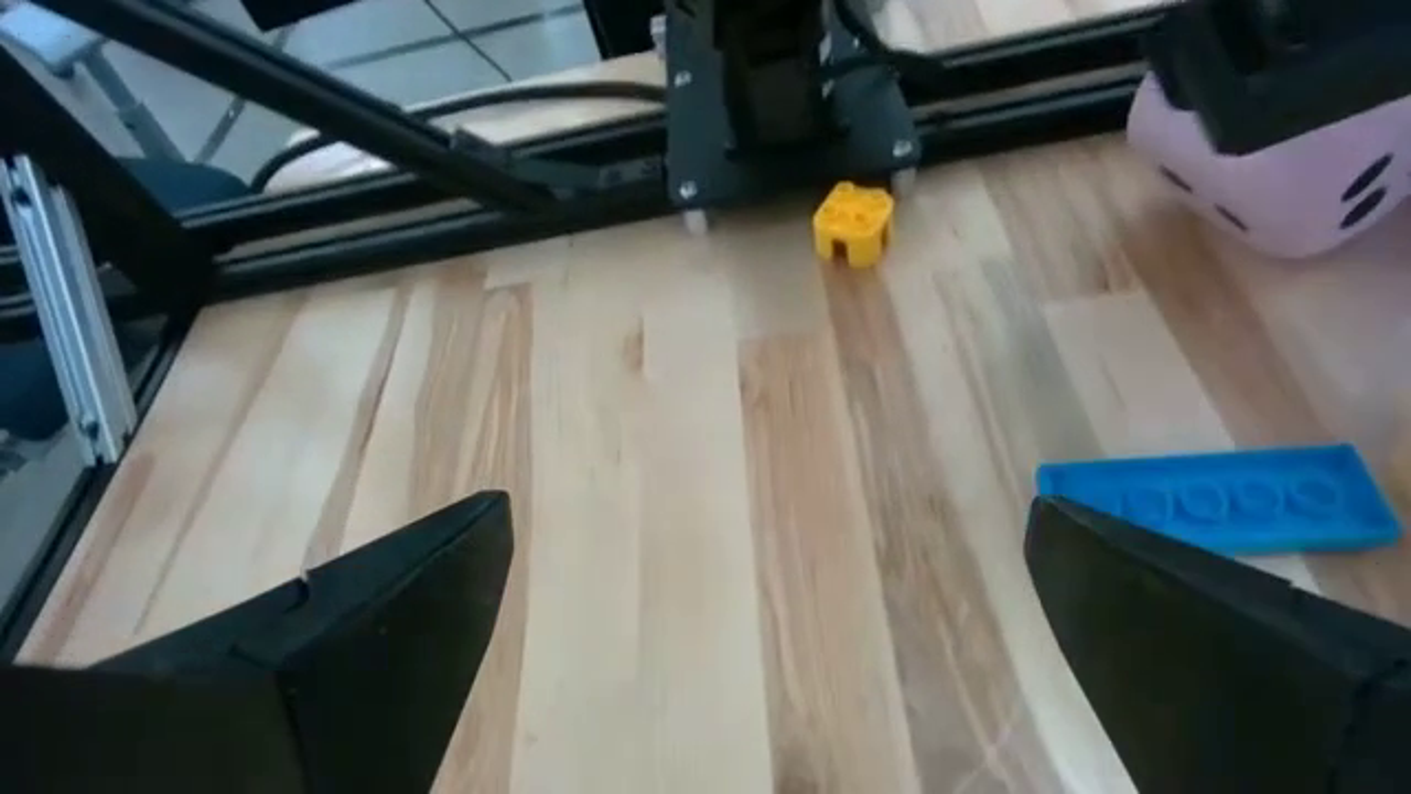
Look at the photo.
How wide must the gripper open to fit around the block at (849,219)? 3.6cm
How distant is the block at (849,219) from the pink die at (1295,195)? 17.0cm
